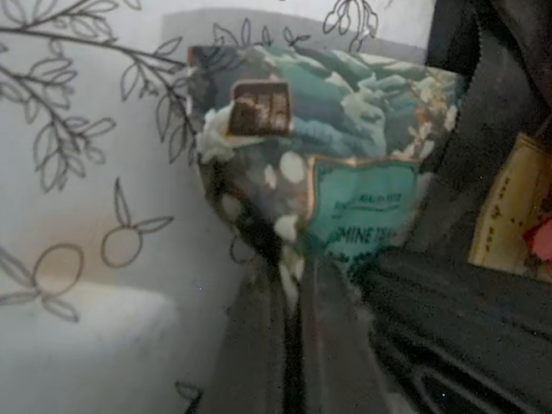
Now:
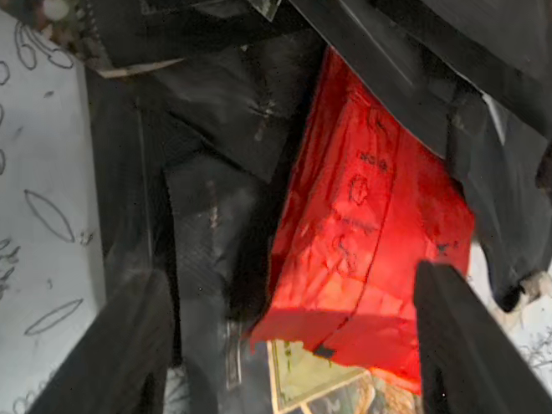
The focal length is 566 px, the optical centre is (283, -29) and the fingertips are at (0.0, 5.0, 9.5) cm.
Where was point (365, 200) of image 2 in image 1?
out of view
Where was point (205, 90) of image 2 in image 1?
[524, 13]
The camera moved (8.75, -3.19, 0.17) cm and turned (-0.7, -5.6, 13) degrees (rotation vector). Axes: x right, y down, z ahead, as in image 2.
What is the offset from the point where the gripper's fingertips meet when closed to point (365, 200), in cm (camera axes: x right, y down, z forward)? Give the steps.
In image 1: out of view, so can't triangulate
Depth: about 12.6 cm
Right of the camera: about 1.8 cm
Down from the camera: about 4.8 cm
Offset = (right, down, depth) - fingertips = (1.8, 4.8, 12.6) - (0.0, 5.0, 9.5) = (1.8, -0.2, 3.1) cm
Between the fingers? no
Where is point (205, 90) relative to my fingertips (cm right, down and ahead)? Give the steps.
In image 1: (524, 13)
Lens distortion: small
With the camera's turn undone = (524, 13) rotated by (0.7, 5.6, -13) degrees = (595, -56)
Disparity in x = 595 - 205 = 390 px
Pixels from centre = 595 - 283 = 312 px
Depth = (focal length * move right - pixels from centre * move ahead) / disparity = (566 * 8.75 - 312 * 0.17) / 390 = (4952.5 - 53.04) / 390 = 4899.46 / 390 = 12.6 cm
Right of the camera: about -1.7 cm
Down from the camera: about 2.5 cm
Offset = (right, down, depth) - fingertips = (-1.7, 2.5, 12.6) - (0.0, 5.0, 9.5) = (-1.7, -2.5, 3.1) cm
Between the fingers? no
